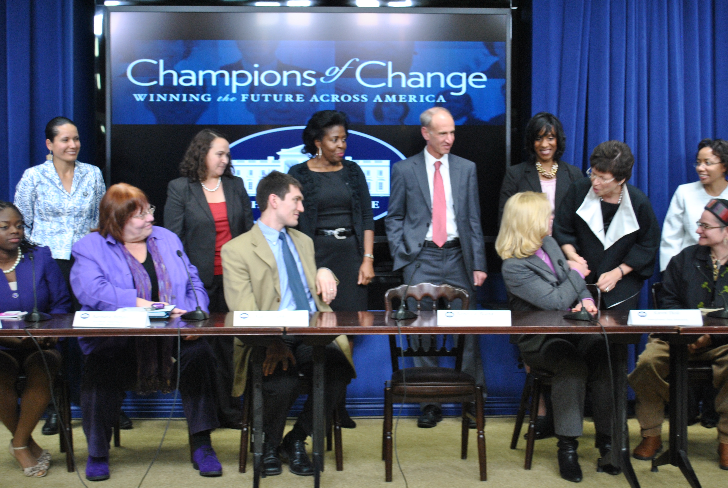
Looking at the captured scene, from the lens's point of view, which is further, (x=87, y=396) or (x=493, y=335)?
(x=493, y=335)

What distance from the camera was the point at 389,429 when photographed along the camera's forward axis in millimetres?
2897

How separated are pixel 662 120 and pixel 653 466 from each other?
2.13m

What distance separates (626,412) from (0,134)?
363cm

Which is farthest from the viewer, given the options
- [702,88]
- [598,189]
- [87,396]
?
[702,88]

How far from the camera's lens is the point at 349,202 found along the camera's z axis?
3.72 meters

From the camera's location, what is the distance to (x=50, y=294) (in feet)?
10.6

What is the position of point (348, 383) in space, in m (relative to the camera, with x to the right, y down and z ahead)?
(-0.07, 0.63, 3.17)

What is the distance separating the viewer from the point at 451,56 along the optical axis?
423cm

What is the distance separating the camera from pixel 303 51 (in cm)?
424

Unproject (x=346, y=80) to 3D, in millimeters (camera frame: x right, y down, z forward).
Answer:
(-107, -998, 4242)

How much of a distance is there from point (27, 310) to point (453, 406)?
2272 mm

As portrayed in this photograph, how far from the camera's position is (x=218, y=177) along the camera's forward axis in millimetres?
3732

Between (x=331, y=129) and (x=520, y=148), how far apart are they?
128cm

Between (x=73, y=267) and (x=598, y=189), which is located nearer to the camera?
(x=73, y=267)

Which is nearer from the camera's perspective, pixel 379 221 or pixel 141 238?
pixel 141 238

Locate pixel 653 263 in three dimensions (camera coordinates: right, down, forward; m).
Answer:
(1.52, 0.10, 3.61)

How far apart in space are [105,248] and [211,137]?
98 centimetres

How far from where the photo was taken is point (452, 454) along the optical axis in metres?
3.20

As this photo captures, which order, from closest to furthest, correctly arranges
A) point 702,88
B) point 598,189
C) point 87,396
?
point 87,396 < point 598,189 < point 702,88

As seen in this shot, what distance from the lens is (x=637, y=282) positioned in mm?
3626

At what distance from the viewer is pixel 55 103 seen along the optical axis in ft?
13.4

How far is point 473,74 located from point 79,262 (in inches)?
99.6
